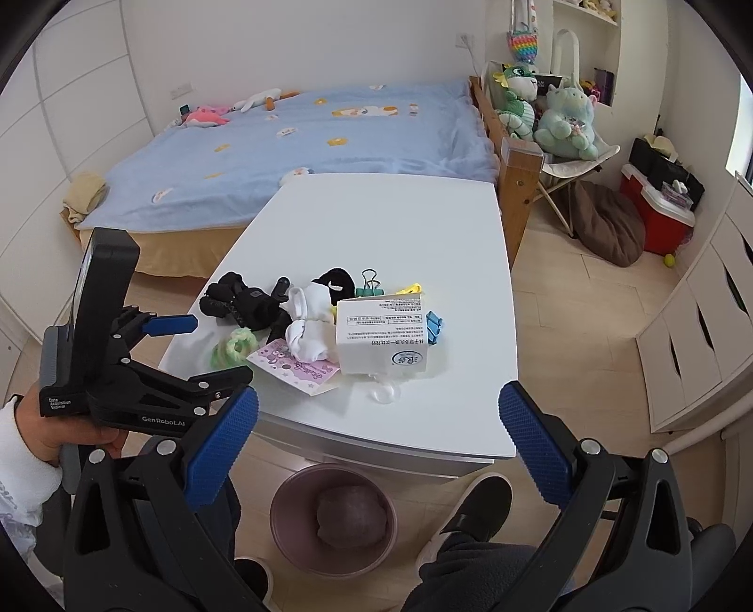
A grasp on the box at pixel (382, 336) requires a jaw opening of about 6.4 centimeters.
The range from the camera to the blue blanket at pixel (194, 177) is 70.8 centimeters.
The vector from the blue blanket at pixel (194, 177) to the box at pixel (382, 336) has a length of 87.3 centimeters.
The estimated depth of the box at pixel (382, 336) from the camera is 20.0 centimeters.
